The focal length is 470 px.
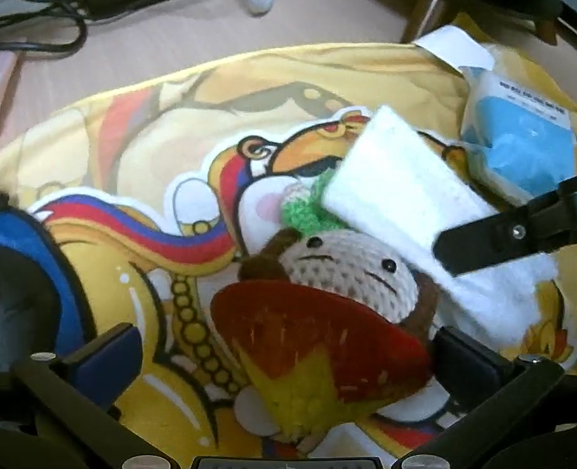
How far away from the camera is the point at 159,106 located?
0.270 meters

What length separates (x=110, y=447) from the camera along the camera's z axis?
6.7cm

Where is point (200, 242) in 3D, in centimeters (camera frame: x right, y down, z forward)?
(-4.1, 0.4, 22.0)

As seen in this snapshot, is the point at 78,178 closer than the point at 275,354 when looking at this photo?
No

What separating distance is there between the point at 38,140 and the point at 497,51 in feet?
1.141

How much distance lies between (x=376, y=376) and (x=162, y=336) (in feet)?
0.330

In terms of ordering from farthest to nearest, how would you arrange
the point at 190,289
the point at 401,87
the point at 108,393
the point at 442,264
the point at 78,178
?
the point at 401,87
the point at 78,178
the point at 190,289
the point at 442,264
the point at 108,393

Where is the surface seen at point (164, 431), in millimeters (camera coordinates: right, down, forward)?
(-47, 75, 166)

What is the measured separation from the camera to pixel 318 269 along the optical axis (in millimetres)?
139

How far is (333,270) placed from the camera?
0.139 m

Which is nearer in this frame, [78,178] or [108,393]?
[108,393]

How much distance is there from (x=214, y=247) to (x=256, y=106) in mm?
104

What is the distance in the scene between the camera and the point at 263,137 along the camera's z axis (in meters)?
0.267

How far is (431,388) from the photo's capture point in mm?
190

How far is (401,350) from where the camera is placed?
0.395 ft

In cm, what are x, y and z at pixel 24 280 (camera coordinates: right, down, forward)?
(-11.0, 2.0, 17.7)

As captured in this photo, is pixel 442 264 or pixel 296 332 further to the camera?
pixel 442 264

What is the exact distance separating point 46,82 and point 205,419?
9.52 inches

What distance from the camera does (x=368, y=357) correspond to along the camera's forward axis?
0.398 feet

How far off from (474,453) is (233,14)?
0.363 meters

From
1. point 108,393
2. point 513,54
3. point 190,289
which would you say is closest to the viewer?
point 108,393

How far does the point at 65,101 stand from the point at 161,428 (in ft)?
0.691

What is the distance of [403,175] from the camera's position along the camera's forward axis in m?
0.179
